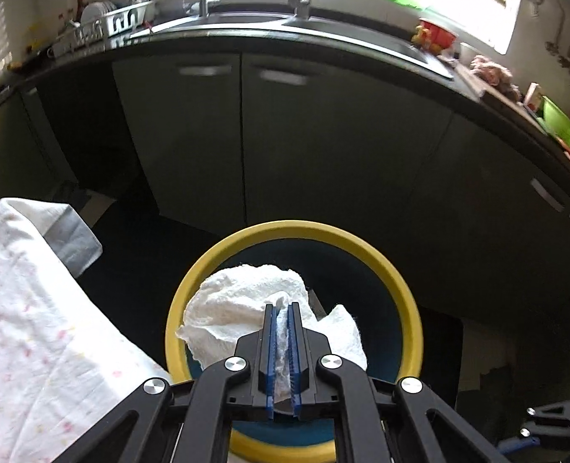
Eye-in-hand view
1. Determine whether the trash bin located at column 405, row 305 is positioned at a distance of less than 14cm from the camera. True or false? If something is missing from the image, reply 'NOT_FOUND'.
false
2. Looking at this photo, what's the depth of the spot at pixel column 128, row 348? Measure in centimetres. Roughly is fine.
20cm or so.
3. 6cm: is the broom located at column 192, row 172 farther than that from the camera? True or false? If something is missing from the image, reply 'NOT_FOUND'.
NOT_FOUND
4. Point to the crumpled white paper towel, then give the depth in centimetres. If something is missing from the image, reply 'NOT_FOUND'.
column 246, row 305, 13cm
